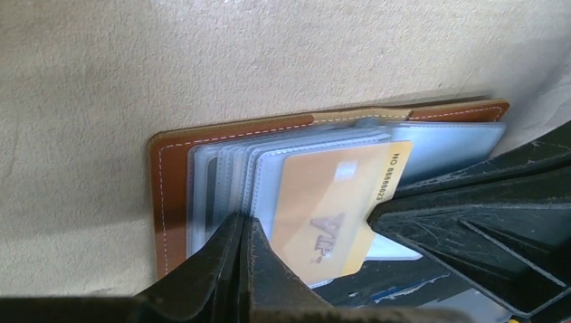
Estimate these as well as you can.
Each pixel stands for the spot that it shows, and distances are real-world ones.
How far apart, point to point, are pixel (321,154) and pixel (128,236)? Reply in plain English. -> Pixel (128,236) lies at a distance from pixel (321,154) of about 0.077 m.
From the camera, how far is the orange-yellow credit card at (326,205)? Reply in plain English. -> The depth of the orange-yellow credit card at (326,205) is 0.158 m.
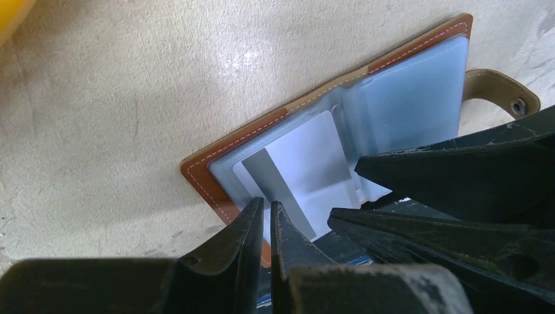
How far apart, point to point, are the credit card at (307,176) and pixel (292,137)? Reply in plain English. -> Pixel (292,137) lies at a distance from the credit card at (307,176) of about 0.028 m.
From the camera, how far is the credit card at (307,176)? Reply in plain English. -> The depth of the credit card at (307,176) is 0.155 m.
